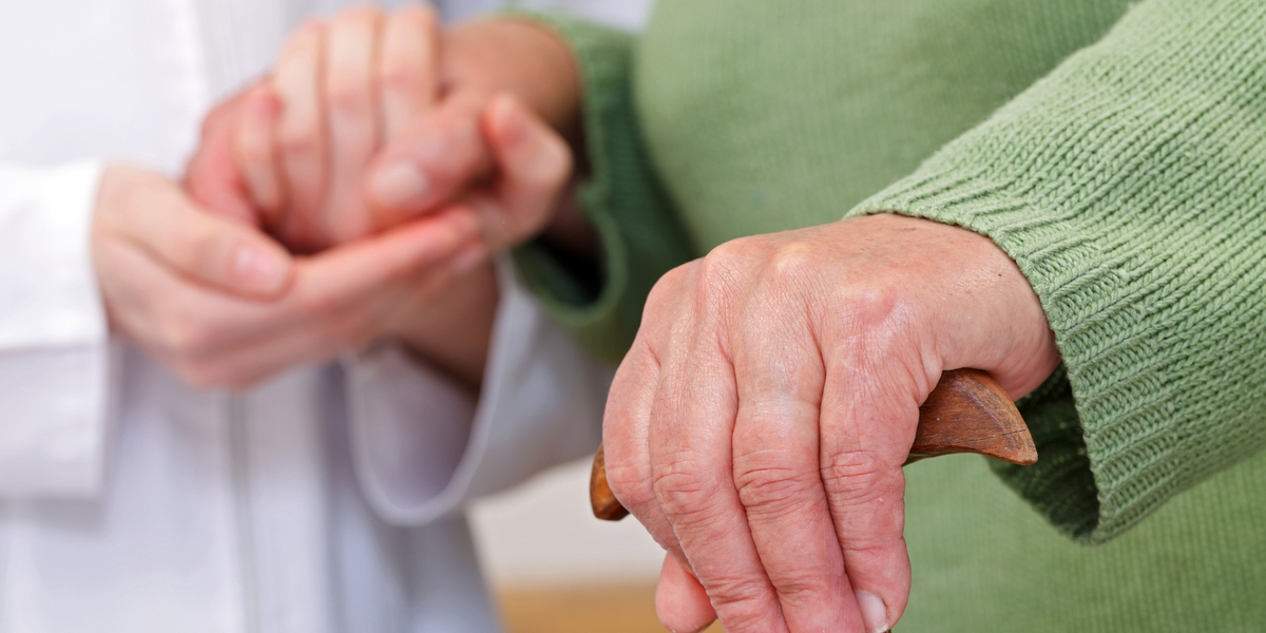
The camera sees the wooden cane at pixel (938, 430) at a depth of 12.8 inches.
